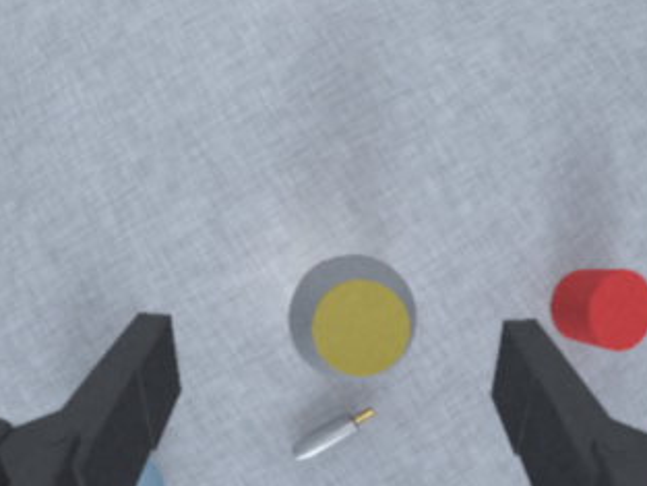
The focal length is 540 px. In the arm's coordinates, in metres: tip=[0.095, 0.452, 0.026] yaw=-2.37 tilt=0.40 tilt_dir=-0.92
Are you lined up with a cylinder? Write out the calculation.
Cylinder: at (602, 307)
Where the gripper would land: (331, 341)
Gap right in the picture: about 0.127 m
Gap up in the picture: about 0.004 m
Picture right, in the arm's axes = (cos(yaw), sin(yaw)) = (cos(-2.37), sin(-2.37)) = (-0.717, -0.697)
Picture up, in the arm's axes = (-sin(yaw), cos(yaw)) = (0.697, -0.717)
Move = gap right * picture right + gap up * picture up = 0.127 * (-0.717, -0.697) + 0.004 * (0.697, -0.717) = (-0.088, -0.091) m
New position = tip + move = (0.095, 0.452) + (-0.088, -0.091) = (0.007, 0.361) m
Distance to move = sqrt((-0.088)^2 + (-0.091)^2) = 0.127 m
Lined up (within 0.02 m)? 0.127 >= 0.02, so no
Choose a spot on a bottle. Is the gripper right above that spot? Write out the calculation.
Bottle: at (352, 317)
Where the gripper would land: (331, 341)
Gap right in the picture: about 0.007 m
Gap up in the picture: about 0.007 m
Picture right, in the arm's axes = (cos(yaw), sin(yaw)) = (cos(-2.37), sin(-2.37)) = (-0.717, -0.697)
Picture up, in the arm's axes = (-sin(yaw), cos(yaw)) = (0.697, -0.717)
Move = gap right * picture right + gap up * picture up = 0.007 * (-0.717, -0.697) + 0.007 * (0.697, -0.717) = (0.000, -0.010) m
New position = tip + move = (0.095, 0.452) + (0.000, -0.010) = (0.095, 0.442) m
Distance to move = sqrt(0.000^2 + (-0.010)^2) = 0.010 m
Lined up (within 0.02 m)? 0.010 < 0.02, so yes
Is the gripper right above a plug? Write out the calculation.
Plug: at (329, 435)
Where the gripper would land: (331, 341)
Gap right in the picture: about 0.004 m
Gap up in the picture: about -0.059 m
Picture right, in the arm's axes = (cos(yaw), sin(yaw)) = (cos(-2.37), sin(-2.37)) = (-0.717, -0.697)
Picture up, in the arm's axes = (-sin(yaw), cos(yaw)) = (0.697, -0.717)
Move = gap right * picture right + gap up * picture up = 0.004 * (-0.717, -0.697) + (-0.059) * (0.697, -0.717) = (-0.044, 0.040) m
New position = tip + move = (0.095, 0.452) + (-0.044, 0.040) = (0.051, 0.492) m
Distance to move = sqrt((-0.044)^2 + 0.040^2) = 0.059 m
Lined up (within 0.02 m)? 0.059 >= 0.02, so no
